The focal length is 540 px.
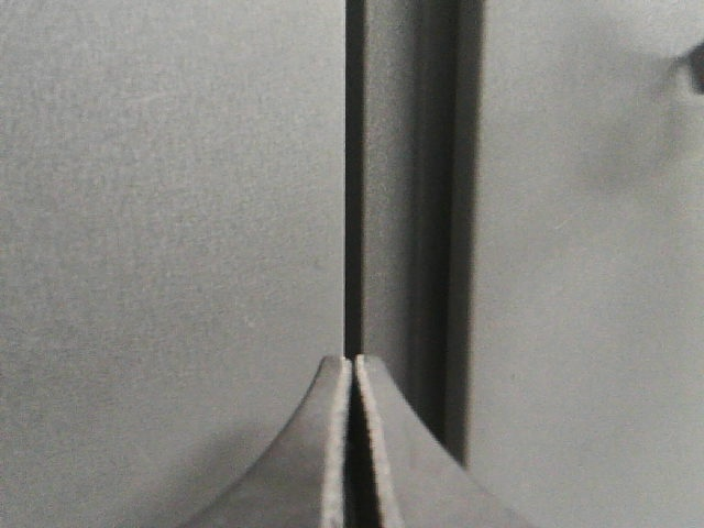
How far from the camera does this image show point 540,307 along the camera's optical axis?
22.4 cm

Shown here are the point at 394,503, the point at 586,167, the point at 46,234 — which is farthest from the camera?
the point at 586,167

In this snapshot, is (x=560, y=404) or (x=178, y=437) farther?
(x=560, y=404)

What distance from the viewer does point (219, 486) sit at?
0.15 metres

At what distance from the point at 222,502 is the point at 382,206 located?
12.9 centimetres

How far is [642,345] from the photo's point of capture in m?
0.28

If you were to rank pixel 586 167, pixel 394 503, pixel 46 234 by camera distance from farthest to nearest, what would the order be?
1. pixel 586 167
2. pixel 46 234
3. pixel 394 503

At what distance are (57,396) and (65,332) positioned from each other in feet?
0.05

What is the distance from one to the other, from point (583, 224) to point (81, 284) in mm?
194

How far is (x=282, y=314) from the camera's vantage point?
14.8 centimetres

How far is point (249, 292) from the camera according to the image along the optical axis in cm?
14.1

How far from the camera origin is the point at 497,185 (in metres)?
0.20

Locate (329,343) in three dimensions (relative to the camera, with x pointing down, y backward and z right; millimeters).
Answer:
(31, -163, -7)

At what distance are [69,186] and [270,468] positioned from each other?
0.253ft

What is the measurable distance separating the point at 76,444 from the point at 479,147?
0.15 meters

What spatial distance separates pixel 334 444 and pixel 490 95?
143 millimetres

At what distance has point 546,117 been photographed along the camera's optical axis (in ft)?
0.67

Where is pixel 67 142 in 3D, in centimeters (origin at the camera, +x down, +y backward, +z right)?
(-2.1, -11.3, -5.9)

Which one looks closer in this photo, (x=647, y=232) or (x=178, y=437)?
(x=178, y=437)

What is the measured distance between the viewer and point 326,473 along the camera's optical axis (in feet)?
0.23

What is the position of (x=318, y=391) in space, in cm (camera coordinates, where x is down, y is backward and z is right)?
(2.6, -9.4, -0.6)

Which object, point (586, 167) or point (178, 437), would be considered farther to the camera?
point (586, 167)

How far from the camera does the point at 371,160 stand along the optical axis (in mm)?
175
